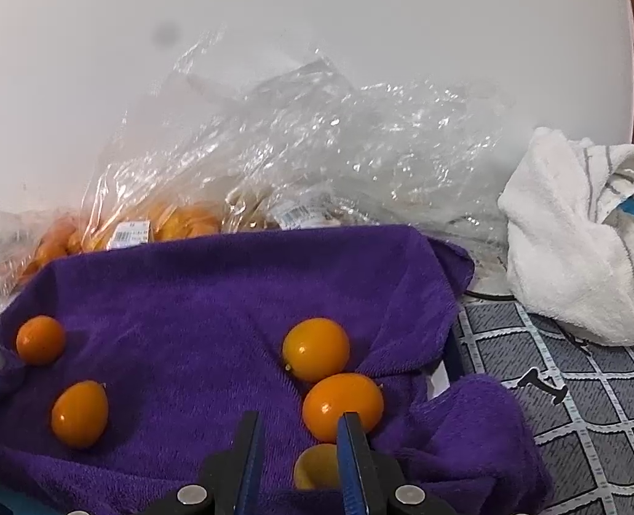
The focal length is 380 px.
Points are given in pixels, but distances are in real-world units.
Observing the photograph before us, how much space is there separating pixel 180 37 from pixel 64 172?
0.24 metres

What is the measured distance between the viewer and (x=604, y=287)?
177mm

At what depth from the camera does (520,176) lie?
0.28m

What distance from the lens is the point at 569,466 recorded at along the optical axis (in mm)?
126

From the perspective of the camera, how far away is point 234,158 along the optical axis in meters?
0.38

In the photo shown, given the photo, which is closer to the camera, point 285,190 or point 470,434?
point 470,434

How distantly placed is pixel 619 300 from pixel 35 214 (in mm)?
576

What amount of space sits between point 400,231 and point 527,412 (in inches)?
6.01

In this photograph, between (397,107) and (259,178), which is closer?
(397,107)

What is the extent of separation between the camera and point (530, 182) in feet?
0.85

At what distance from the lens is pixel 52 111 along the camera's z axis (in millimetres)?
389

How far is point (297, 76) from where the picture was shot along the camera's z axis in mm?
377

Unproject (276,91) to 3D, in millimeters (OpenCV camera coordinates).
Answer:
(-41, -179, 376)

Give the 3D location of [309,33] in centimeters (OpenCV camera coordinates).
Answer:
(-0.5, -24.9, 36.4)

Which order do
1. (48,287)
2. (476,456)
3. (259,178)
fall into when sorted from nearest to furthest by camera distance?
(476,456) < (48,287) < (259,178)

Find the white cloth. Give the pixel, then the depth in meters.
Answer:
[582, 252], 0.191 meters

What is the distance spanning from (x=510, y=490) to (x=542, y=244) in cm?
17.5

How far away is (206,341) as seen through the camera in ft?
0.76

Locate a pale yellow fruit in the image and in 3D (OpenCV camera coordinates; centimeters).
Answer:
(315, 466), at (0.0, 7.9, 12.9)
